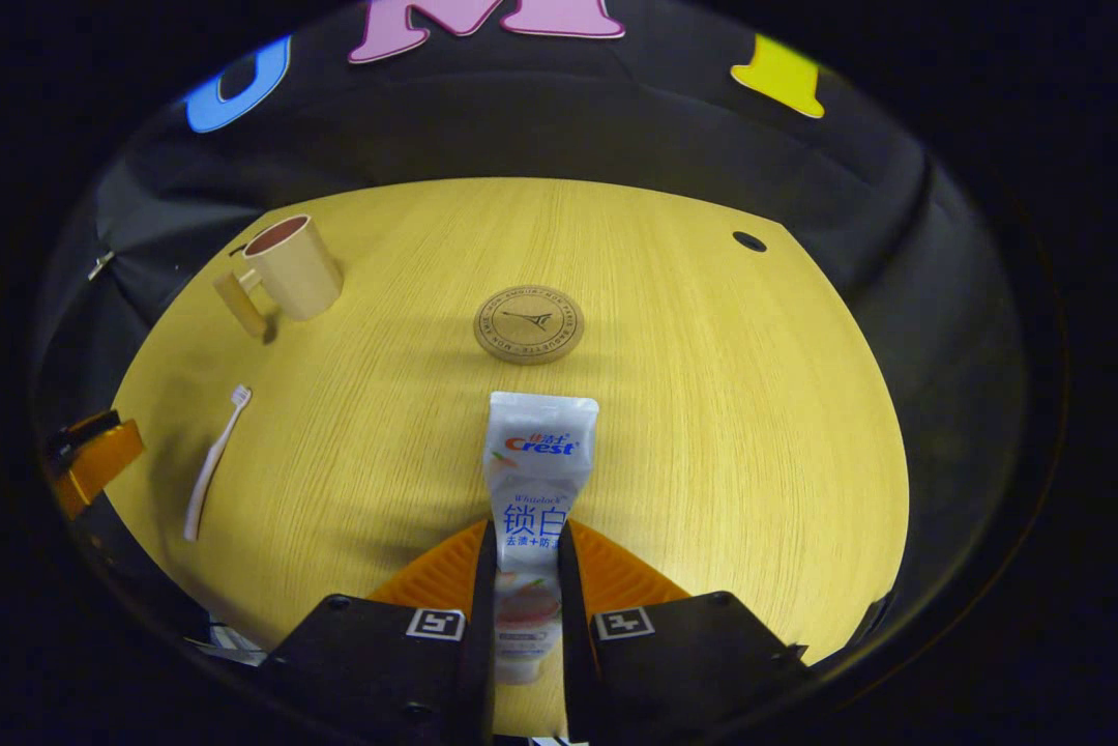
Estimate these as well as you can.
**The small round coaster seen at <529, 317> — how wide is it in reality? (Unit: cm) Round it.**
9 cm.

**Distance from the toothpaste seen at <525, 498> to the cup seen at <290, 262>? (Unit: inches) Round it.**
11 in.

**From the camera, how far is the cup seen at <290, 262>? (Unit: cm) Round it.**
22 cm.

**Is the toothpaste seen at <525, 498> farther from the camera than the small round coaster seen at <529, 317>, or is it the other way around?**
The small round coaster.

